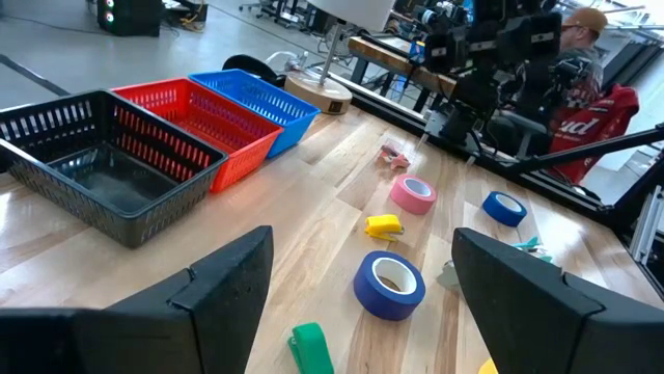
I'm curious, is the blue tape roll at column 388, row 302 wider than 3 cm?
Yes
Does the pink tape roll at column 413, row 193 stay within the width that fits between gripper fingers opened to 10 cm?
Yes
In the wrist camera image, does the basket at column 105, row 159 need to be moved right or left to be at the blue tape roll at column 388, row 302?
Right
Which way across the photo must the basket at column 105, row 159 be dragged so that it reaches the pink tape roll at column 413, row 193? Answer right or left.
Right
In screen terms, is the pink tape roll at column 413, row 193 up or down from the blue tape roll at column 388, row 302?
Up
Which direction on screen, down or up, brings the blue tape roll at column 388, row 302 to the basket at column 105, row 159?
Up
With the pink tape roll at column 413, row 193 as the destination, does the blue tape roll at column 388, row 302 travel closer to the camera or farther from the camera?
Farther
